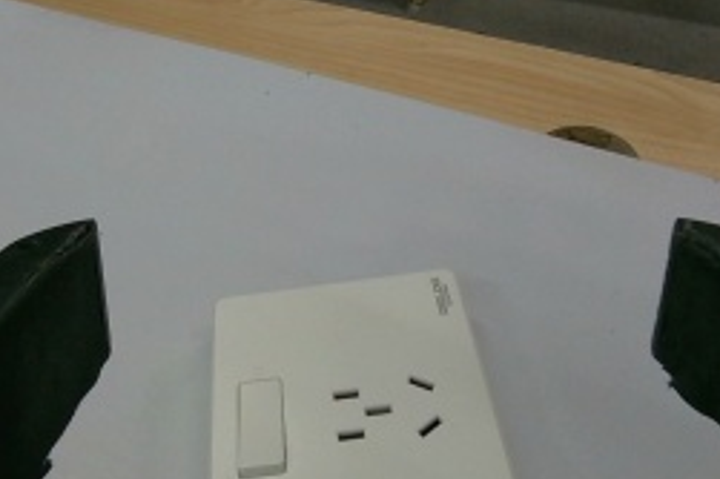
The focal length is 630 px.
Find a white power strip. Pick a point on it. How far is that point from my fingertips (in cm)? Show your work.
Where the fingertips would meet: pixel (375, 239), depth ≈ 11.2 cm
White power strip: pixel (360, 448), depth ≈ 18.0 cm
Ahead = object depth − fingertip depth = 18.0 − 11.2 = 6.8 cm
Right of the fingertips ≈ 0.1 cm
Down from the fingertips ≈ 6.4 cm
Total distance = √(ahead² + right² + down²) = √(6.8² + 0.1² + 6.4²) = 9.3 cm
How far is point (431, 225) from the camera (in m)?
0.26
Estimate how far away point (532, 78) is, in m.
0.35
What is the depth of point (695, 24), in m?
1.38
